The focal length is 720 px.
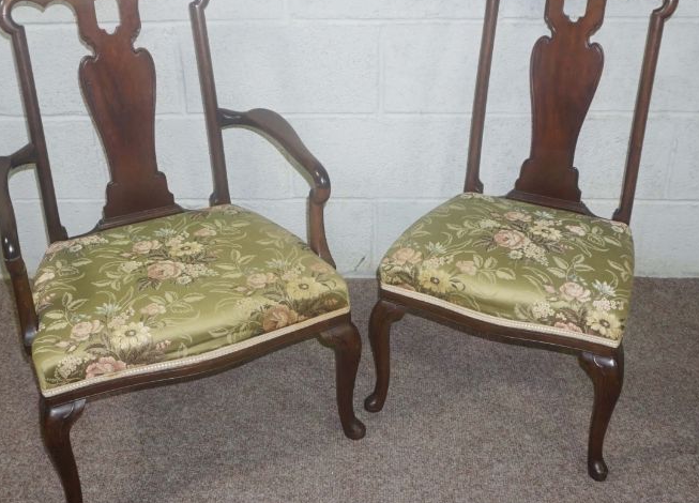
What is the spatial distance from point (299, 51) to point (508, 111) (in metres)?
0.62

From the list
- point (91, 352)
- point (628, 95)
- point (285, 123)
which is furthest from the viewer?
point (628, 95)

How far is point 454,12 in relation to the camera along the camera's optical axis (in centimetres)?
191

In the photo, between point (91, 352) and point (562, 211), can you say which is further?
point (562, 211)

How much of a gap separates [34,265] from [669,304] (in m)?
2.02

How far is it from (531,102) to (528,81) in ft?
0.74

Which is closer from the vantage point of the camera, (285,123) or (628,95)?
(285,123)

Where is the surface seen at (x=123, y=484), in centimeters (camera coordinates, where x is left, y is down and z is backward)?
(51, 52, -164)

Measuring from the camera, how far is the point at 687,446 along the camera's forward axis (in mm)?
1691

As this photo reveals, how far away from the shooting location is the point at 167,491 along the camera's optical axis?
1615 mm

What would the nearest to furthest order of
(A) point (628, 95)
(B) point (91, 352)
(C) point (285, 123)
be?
(B) point (91, 352), (C) point (285, 123), (A) point (628, 95)

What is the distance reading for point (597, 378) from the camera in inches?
58.6

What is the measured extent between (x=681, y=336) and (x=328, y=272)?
3.71 feet

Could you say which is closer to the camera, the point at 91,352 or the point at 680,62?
the point at 91,352

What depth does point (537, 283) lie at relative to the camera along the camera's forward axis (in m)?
1.48

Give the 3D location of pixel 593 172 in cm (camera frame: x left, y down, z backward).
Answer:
(-73, -24, -215)

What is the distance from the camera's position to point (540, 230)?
165 cm

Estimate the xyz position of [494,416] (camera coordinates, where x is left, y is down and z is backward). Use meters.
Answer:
(-0.36, 0.41, -1.80)

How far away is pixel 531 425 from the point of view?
1.77 metres

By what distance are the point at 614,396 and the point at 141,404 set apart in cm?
114

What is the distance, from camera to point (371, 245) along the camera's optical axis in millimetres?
2297

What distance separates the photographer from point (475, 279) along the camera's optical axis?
4.95 ft

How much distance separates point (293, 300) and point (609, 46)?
1154mm
